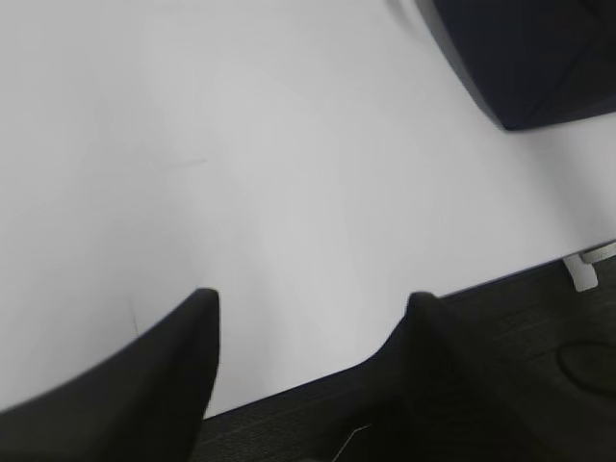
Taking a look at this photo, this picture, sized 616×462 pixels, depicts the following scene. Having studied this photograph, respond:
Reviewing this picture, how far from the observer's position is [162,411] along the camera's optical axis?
0.077 m

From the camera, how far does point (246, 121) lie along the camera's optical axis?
416mm

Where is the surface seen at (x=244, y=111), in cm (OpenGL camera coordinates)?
(-5.6, 9.3, -42.0)

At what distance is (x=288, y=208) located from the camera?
15.11 inches

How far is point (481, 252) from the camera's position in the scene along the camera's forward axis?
372 millimetres

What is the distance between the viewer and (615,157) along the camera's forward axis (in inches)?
16.09

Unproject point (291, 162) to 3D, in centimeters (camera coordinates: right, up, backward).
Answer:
(-1.4, 4.5, -40.1)

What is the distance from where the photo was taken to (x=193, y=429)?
10.0 cm

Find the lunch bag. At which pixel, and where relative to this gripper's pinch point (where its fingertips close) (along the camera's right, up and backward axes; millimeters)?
(525, 53), offset (170, 164, -260)

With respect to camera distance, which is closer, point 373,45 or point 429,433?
point 429,433

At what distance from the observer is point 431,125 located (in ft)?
1.372

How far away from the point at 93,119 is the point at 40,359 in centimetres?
19.9

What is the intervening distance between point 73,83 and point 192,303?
0.394 meters

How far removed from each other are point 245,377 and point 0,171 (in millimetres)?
260

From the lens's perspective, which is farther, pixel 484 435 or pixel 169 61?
pixel 169 61

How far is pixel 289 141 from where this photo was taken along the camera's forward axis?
0.409 m

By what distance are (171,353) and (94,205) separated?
1.088 ft

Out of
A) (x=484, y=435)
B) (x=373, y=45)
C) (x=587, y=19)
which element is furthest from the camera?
(x=373, y=45)
